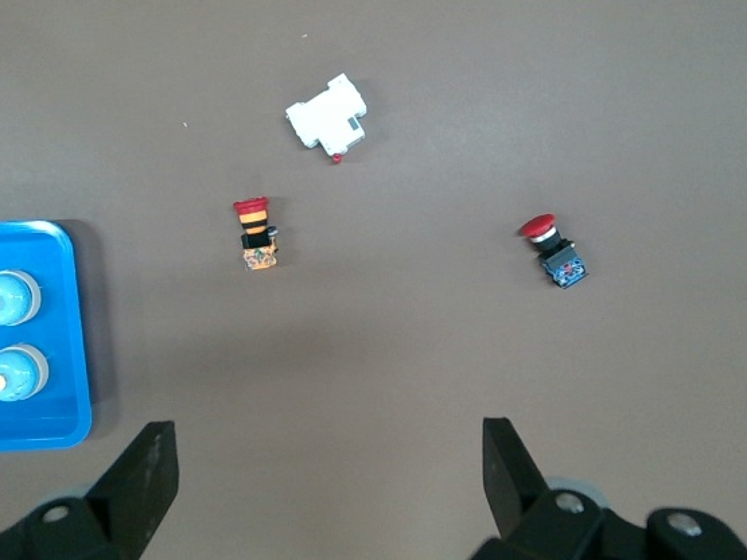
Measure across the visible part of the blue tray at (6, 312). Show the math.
Physical size ~ 26.4 cm
Edges: (3, 222), (11, 449)
Size in the image = sqrt((11 - 3)**2 + (449 - 222)**2) = 227 px
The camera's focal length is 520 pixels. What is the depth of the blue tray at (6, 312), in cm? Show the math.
Distance from the camera = focal length * physical size / size in the image = 520 * 26.4 / 227 = 60.5 cm
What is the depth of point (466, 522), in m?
0.618
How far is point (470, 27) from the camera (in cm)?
56.7
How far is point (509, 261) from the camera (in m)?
0.588
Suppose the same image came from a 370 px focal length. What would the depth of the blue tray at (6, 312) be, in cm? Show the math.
Distance from the camera = focal length * physical size / size in the image = 370 * 26.4 / 227 = 43.0 cm
